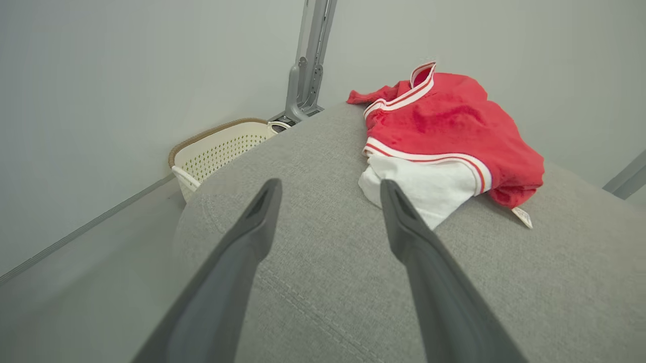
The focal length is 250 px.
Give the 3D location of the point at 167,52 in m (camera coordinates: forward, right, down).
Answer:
(0.437, -0.283, -0.221)

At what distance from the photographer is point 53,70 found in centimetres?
30.6

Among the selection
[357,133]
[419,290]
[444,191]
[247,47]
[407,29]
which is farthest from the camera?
[407,29]

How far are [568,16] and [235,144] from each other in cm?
89.3

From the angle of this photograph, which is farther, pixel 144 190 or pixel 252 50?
pixel 252 50

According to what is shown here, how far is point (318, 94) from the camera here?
994 millimetres

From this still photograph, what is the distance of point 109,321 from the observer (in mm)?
378

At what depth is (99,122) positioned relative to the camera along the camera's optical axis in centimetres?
38.8

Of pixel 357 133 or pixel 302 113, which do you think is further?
pixel 302 113

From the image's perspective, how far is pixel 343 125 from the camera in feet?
1.20

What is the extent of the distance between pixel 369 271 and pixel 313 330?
6.2 centimetres

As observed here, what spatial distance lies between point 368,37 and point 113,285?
0.91 metres

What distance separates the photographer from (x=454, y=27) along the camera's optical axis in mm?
670

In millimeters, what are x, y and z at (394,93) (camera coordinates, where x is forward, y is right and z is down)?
(374, 109, -123)

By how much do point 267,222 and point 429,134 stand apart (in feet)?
0.88

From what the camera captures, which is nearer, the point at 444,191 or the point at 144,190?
the point at 444,191

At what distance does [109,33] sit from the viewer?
1.130 ft

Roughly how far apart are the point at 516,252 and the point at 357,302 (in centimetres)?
17.1

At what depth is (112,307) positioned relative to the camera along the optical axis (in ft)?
1.29

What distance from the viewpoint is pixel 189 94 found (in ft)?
1.71

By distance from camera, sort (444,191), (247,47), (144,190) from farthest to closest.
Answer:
(247,47)
(144,190)
(444,191)

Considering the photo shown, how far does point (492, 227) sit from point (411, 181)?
0.371 ft

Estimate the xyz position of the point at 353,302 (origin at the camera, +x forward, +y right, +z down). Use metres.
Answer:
(0.186, 0.023, 0.099)
